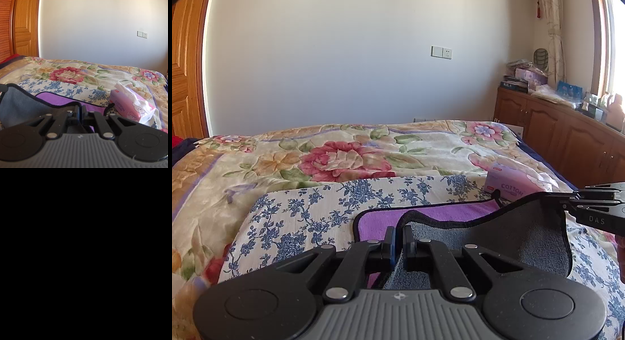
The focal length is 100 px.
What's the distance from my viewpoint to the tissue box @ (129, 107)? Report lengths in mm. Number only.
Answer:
250
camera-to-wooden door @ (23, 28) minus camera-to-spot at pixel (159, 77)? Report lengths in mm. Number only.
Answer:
649
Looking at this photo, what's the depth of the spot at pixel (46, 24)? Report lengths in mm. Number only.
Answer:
1532
